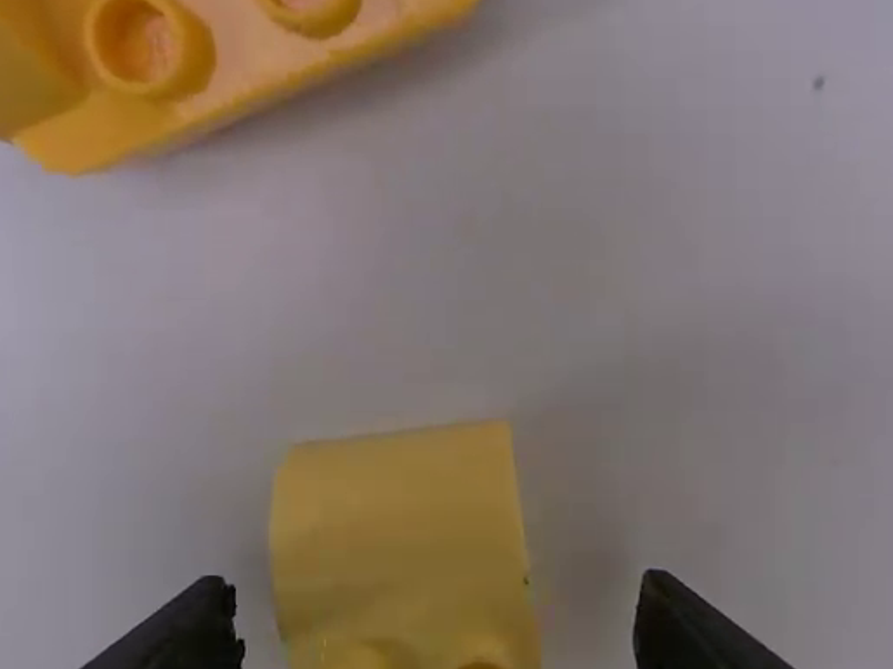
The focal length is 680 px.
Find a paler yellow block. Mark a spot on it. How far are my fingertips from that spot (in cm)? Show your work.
Where the fingertips would meet: at (437, 612), depth ≈ 9.5 cm
Paler yellow block: at (408, 628), depth ≈ 7.6 cm
Ahead = object depth - fingertip depth = 7.6 - 9.5 = -1.9 cm
Right of the fingertips ≈ -0.3 cm
Down from the fingertips ≈ -0.5 cm
Distance = √(ahead² + right² + down²) = √((-1.9)² + (-0.3)² + (-0.5)²) = 2.0 cm
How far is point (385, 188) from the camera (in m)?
0.08
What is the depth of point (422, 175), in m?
0.08
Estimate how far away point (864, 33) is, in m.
0.08
